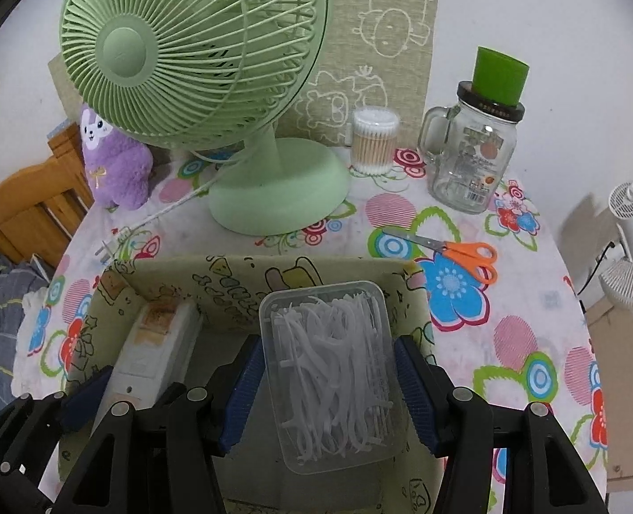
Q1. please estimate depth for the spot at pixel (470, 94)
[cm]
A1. 19.0 centimeters

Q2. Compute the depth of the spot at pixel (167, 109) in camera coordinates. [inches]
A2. 5.3 inches

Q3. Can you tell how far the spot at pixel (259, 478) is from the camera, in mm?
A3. 139 millimeters

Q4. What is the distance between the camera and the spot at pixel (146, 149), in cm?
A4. 30.3 centimeters

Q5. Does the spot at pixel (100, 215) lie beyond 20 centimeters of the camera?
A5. yes

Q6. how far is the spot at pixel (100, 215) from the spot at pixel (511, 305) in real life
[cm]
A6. 56.1 centimeters

